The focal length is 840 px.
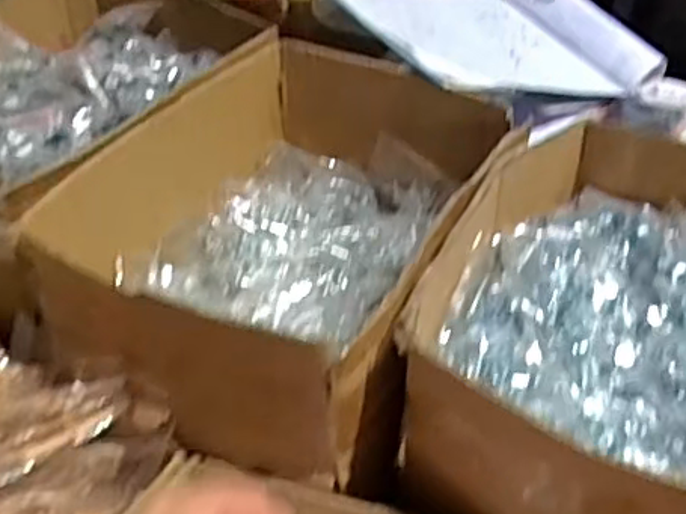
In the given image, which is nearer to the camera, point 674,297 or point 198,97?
point 674,297

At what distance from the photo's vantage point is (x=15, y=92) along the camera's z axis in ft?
2.47

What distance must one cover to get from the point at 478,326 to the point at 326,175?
0.922ft

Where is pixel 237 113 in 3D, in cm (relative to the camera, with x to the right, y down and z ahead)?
(-8.9, -12.3, 74.0)

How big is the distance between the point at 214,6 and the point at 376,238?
0.904 ft

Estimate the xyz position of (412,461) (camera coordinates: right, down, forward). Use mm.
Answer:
(46, 135, 554)

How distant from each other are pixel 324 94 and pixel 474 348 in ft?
1.00

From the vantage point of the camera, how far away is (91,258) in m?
0.63

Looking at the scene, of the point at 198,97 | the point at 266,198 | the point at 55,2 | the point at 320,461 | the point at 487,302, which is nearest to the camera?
the point at 320,461

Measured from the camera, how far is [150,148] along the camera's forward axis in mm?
651

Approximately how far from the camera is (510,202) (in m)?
0.64

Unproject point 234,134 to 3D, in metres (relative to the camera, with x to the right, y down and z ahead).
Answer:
(-0.092, -0.106, 0.747)

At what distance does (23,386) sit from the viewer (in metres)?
0.60

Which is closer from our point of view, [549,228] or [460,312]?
[460,312]

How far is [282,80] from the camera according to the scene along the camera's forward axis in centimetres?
76.9

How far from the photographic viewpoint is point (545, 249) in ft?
2.07

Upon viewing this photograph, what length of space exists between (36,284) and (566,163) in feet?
1.32

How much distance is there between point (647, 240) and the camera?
66.4 centimetres

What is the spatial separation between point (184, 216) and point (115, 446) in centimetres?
21.3

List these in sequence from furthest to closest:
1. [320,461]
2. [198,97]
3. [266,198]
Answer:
[266,198]
[198,97]
[320,461]

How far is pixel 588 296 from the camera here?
2.029 feet

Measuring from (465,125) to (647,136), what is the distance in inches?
5.92

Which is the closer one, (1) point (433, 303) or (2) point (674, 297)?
(1) point (433, 303)
